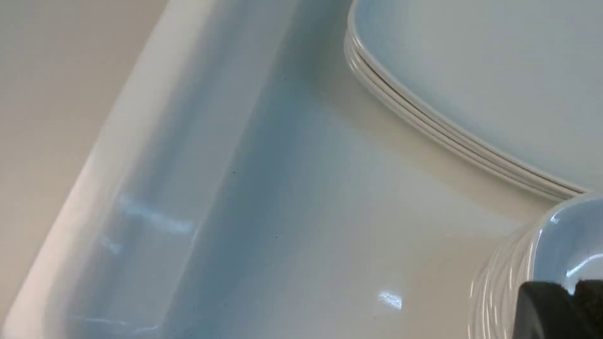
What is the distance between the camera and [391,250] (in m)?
0.38

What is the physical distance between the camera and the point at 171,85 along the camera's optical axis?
25.3cm

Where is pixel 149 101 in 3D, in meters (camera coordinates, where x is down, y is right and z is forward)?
(-0.028, -0.063, 0.247)

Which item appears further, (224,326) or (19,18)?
(19,18)

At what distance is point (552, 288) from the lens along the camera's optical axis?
0.11 metres

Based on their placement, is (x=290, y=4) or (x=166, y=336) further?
(x=290, y=4)

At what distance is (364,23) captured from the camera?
0.37m

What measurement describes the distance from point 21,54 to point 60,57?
0.03 metres

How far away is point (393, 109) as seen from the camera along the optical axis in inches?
15.52

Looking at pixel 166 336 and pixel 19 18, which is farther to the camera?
pixel 19 18

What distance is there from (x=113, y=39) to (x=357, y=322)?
25.7 centimetres

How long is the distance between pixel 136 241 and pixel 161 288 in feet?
0.30

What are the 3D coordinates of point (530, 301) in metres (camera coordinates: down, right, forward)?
(0.025, 0.043, 0.105)

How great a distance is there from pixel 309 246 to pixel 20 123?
20.3 cm

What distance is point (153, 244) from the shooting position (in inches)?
12.86

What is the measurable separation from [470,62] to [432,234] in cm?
12.1

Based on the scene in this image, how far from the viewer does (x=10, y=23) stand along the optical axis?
415mm

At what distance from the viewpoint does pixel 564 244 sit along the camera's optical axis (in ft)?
0.99

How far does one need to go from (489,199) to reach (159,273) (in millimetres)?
225

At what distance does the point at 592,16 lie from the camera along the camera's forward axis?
410 mm

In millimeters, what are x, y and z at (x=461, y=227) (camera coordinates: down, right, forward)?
(40, 110, 388)
